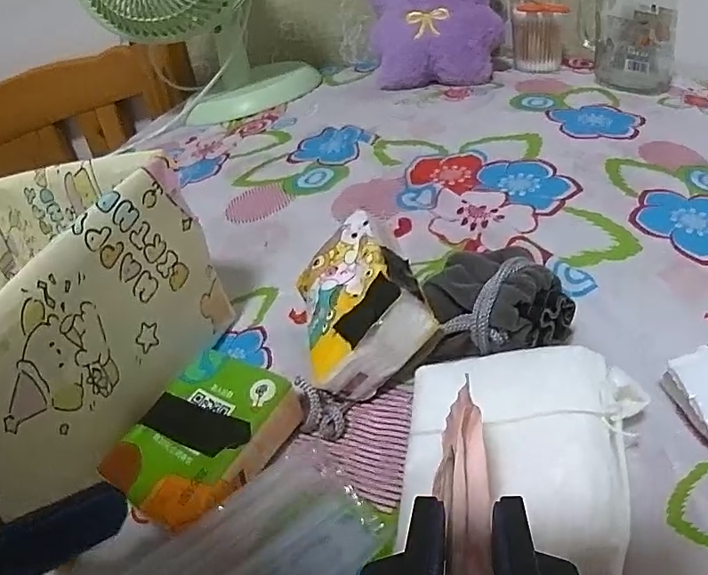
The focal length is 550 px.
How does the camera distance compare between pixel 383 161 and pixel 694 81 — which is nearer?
pixel 383 161

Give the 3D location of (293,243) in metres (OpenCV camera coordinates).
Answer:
(-0.036, -0.027, 0.327)

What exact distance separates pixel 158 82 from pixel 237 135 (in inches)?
11.79

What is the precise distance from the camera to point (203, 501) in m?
0.17

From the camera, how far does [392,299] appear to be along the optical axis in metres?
0.20

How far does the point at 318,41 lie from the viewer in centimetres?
68.5

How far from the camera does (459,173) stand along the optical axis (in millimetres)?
362

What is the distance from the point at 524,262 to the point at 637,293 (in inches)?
2.77

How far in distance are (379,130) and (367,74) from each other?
0.21 m

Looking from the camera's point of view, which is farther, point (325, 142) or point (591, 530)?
point (325, 142)

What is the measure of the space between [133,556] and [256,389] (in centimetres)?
8.1

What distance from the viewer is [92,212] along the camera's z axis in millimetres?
191

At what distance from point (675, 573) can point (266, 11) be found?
752mm

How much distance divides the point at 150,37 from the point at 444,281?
1.563ft

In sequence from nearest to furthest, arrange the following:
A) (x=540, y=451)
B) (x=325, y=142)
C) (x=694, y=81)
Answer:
(x=540, y=451), (x=325, y=142), (x=694, y=81)

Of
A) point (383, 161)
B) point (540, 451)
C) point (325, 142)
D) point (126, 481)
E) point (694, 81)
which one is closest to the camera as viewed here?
point (540, 451)

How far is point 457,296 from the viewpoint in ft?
0.71

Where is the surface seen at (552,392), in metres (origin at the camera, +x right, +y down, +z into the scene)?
(0.065, 0.034, 0.169)

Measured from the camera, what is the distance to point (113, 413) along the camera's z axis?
0.20 metres

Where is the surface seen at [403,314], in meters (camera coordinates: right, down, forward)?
(0.018, 0.010, 0.197)

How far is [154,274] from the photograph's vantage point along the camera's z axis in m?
0.22

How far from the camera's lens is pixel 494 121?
0.44 metres

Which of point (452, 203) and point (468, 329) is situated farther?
point (452, 203)
